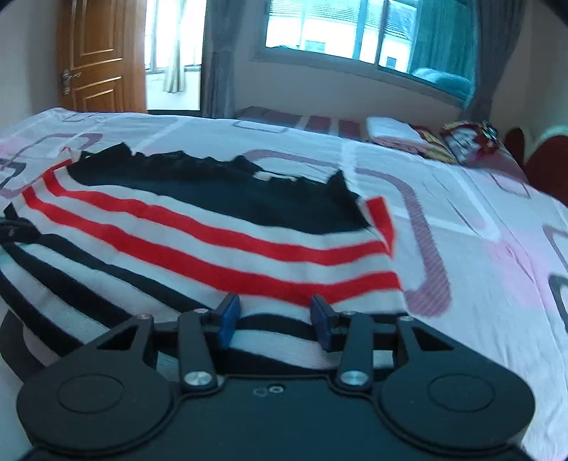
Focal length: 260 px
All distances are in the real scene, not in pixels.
Between the spot at (x=257, y=278) and the spot at (x=421, y=146), the distance is 51.3 inches.
Between the spot at (x=51, y=208) and the spot at (x=205, y=33), the distance is 73.6 inches.
Between the spot at (x=352, y=64) and the spot at (x=229, y=85), the distance is 34.4 inches.
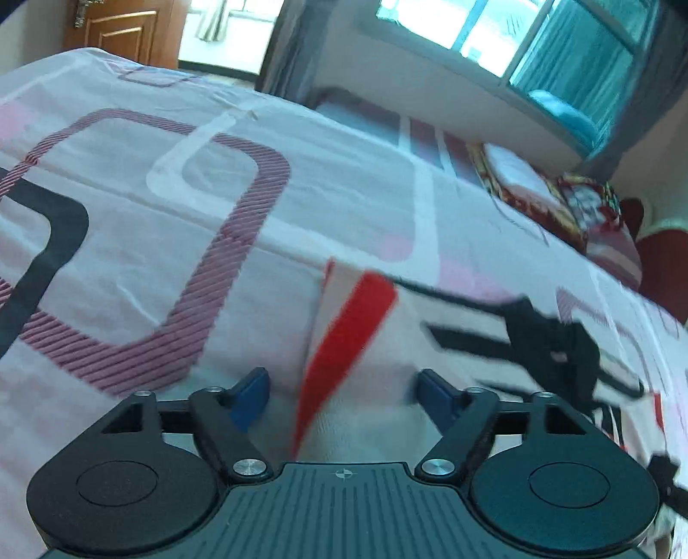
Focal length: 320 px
Between the spot at (x=438, y=35) and the spot at (x=412, y=126), the distance is 27.4 inches.
Between the spot at (x=185, y=211) and the spot at (x=105, y=179), the distance is 3.3 inches.
Between the spot at (x=391, y=188) and the spot at (x=516, y=265), the distance is 6.0 inches.
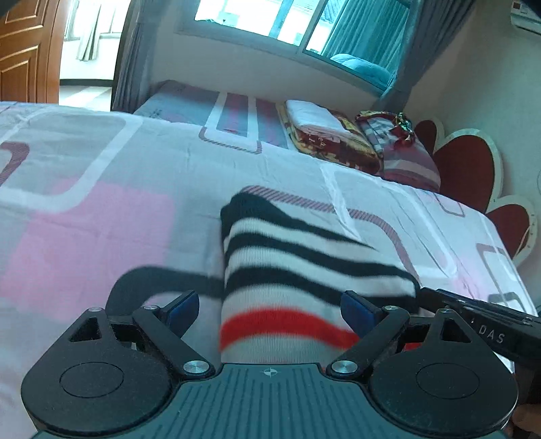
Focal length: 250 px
Between the spot at (x=239, y=35) and the spot at (x=261, y=46), the distance is 6.5 inches.
Between the spot at (x=287, y=369) and the spot at (x=455, y=184), the distance is 73.1 inches.
Between the spot at (x=92, y=134) and the spot at (x=79, y=210), the distance is 6.5 inches.
